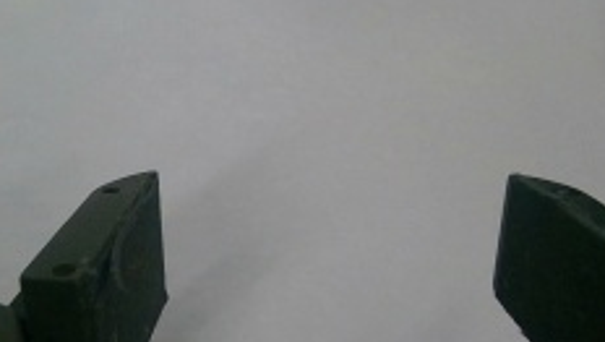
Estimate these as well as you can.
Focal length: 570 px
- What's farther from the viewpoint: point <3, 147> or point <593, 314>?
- point <3, 147>
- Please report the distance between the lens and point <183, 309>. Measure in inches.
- 5.6in
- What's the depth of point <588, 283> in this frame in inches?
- 3.2in
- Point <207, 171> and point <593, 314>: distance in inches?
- 4.4in
